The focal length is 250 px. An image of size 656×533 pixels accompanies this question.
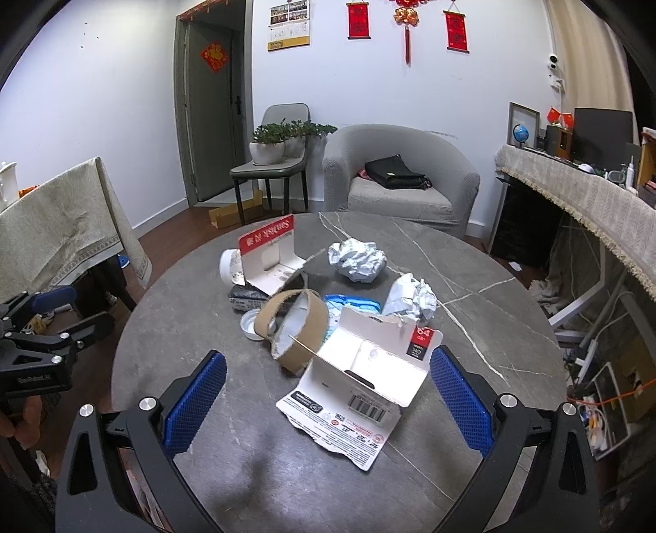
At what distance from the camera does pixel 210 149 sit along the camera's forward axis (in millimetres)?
2178

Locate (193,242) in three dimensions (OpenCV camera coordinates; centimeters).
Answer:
(-91.8, -23.1, 154.3)

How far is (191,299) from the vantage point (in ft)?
0.831

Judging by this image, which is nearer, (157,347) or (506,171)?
(157,347)

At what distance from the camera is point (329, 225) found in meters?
0.406

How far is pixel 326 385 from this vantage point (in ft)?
0.504

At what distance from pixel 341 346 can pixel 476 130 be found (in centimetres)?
169.3

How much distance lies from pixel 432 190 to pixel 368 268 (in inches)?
44.36

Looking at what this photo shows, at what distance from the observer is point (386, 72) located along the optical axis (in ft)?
3.797

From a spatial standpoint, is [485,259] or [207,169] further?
[207,169]

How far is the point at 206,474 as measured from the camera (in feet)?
0.358

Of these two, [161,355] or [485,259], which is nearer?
[161,355]

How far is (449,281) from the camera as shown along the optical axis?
0.277m

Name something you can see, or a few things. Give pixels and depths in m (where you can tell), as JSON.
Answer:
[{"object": "round grey table", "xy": [471, 263], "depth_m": 0.310}, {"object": "red-topped card package", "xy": [272, 256], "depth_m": 0.233}, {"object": "cardboard tape ring", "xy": [297, 330]}, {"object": "torn white card package", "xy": [361, 377]}, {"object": "white lid", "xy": [251, 324]}]

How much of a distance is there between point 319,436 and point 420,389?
0.082 metres

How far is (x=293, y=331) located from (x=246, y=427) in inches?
3.10

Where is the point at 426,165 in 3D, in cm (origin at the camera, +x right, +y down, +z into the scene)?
(54.4, -61.1, 121.9)

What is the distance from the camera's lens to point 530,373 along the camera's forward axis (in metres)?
0.159
